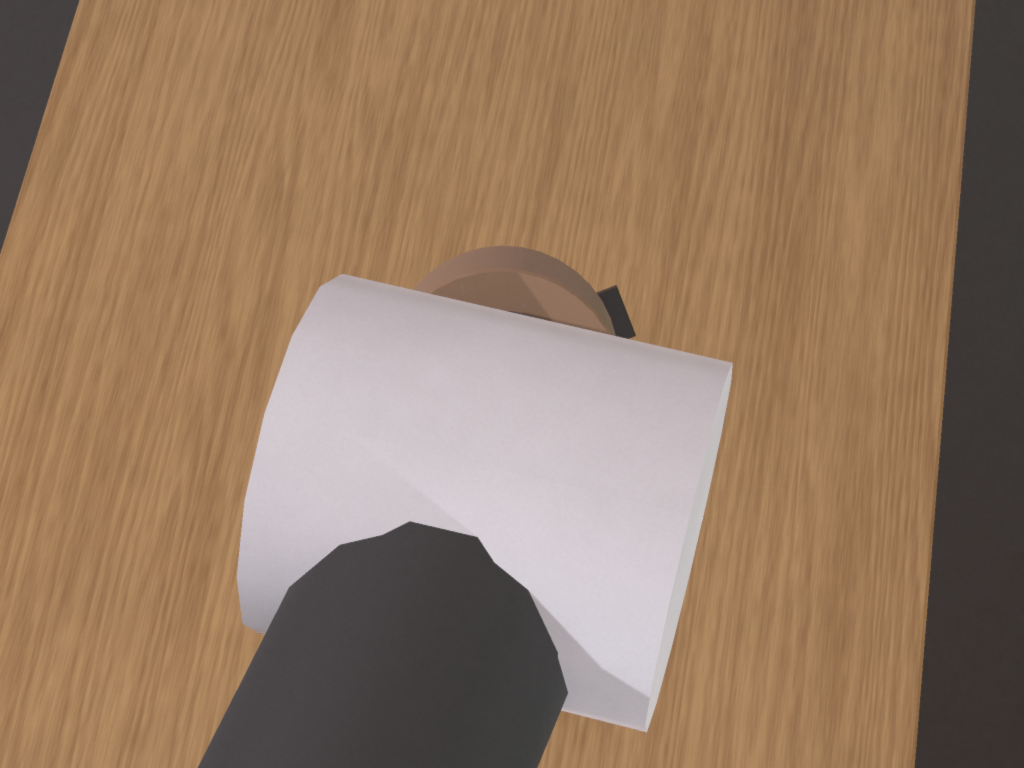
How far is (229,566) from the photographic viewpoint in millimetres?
1132

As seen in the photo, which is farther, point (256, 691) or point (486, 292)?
point (486, 292)

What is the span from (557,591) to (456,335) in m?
0.069

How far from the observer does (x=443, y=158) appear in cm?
124.5

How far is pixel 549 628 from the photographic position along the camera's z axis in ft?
1.623

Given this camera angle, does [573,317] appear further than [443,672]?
Yes

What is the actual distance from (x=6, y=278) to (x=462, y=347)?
761 millimetres

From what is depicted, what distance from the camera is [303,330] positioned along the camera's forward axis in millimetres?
509

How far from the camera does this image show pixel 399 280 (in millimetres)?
1209

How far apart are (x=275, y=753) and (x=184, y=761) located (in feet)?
2.105

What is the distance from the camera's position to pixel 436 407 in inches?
19.61

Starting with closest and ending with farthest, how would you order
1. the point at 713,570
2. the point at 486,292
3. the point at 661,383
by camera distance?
the point at 661,383
the point at 486,292
the point at 713,570

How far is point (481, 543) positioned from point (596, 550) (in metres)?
0.027

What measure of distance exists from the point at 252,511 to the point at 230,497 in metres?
0.658

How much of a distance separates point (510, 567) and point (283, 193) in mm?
775

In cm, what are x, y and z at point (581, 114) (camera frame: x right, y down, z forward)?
(4.2, -16.1, 125.7)

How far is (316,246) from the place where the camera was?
1220mm

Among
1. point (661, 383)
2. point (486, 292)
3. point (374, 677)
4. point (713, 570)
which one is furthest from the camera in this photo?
point (713, 570)

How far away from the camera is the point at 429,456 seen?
49.3 cm

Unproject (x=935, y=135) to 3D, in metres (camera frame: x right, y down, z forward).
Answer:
(0.251, -0.147, 1.245)

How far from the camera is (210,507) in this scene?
1.148 metres

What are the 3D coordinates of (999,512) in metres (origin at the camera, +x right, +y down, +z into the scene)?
(0.476, 0.125, 2.049)
